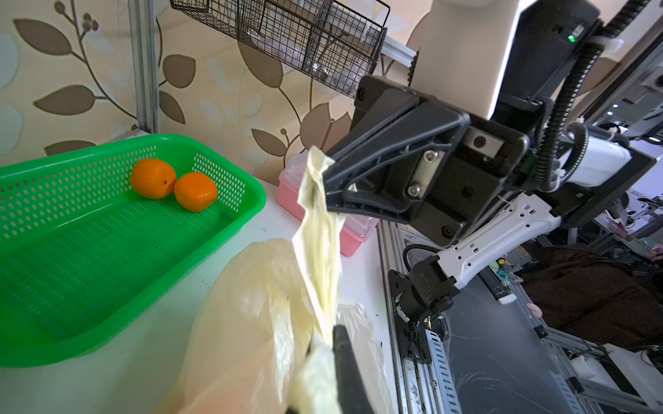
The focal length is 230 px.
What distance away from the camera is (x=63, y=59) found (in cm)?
41.2

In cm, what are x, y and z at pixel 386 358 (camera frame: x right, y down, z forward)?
(10.7, 27.1, 43.8)

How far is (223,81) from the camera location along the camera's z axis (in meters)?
0.596

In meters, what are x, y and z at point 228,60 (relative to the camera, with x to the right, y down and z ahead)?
(-0.252, -0.336, 0.568)

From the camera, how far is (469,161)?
0.135m

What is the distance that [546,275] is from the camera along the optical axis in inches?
42.77

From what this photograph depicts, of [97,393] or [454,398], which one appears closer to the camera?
[97,393]

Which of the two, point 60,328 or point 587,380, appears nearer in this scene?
point 60,328

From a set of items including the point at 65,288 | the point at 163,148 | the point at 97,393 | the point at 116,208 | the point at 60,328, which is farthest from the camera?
the point at 163,148

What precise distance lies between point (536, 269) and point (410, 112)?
1487 millimetres

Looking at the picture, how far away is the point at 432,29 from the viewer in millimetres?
131

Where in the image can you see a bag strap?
(319, 250)

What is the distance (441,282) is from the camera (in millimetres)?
438

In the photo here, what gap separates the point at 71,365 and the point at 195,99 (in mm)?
573

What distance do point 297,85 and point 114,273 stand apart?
0.512m

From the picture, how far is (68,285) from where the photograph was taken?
322 mm

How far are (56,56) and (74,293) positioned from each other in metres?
0.389

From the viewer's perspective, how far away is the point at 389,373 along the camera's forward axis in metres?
0.420
